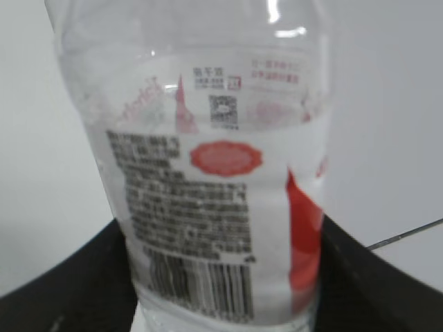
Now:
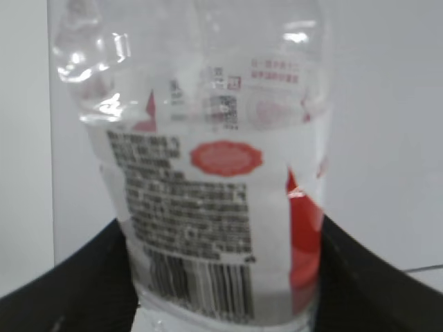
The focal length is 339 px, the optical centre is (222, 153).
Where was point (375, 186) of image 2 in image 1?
[432, 123]
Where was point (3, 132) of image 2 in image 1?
[64, 182]
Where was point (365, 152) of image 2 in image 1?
[410, 91]
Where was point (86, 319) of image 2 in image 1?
on the gripper
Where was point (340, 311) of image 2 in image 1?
on the gripper
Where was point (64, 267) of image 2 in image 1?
on the gripper
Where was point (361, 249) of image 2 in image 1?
on the gripper
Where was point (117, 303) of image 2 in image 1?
on the gripper
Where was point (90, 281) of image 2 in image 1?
on the gripper
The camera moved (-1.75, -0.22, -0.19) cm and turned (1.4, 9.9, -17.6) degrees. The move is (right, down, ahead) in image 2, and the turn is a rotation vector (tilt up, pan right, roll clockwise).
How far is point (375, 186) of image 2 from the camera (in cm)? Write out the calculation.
Same point in image 1: (432, 123)
Lens distortion: small
Corrected for the turn = (432, 123) rotated by (-1.4, -9.9, 17.6) degrees = (357, 184)
Parallax in x = 357 - 375 = -18 px
Pixels from centre = 357 - 222 = 135 px
Depth = (focal length * move right - pixels from centre * move ahead) / parallax = (339 * (-1.75) - 135 * (-0.19)) / (-18) = (-593.25 - (-25.65)) / (-18) = -567.6 / (-18) = 31.5 cm
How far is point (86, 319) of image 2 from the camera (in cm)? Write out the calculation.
Same point in image 1: it moves with the camera, so can't triangulate
Estimated depth: about 6.9 cm
